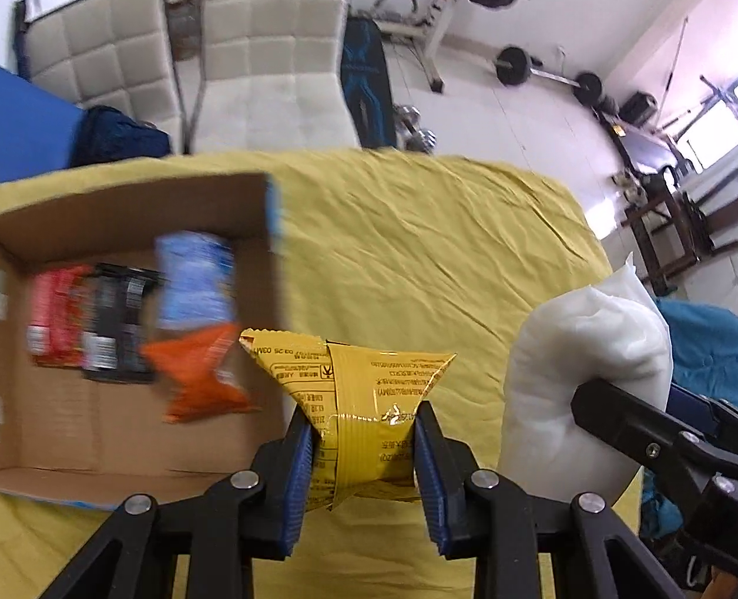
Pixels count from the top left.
Input: The orange packet at x=198, y=380 — depth? Use centimetres.
Output: I'd say 26.3 cm.
Input: The light blue packet at x=194, y=282 — depth? Use centimetres.
Output: I'd say 29.5 cm.
Input: The yellow cloth at x=446, y=246 — depth? Use centimetres.
Output: I'd say 43.0 cm.
Input: The black packet at x=120, y=340 — depth? Use centimetres.
Output: I'd say 28.8 cm.
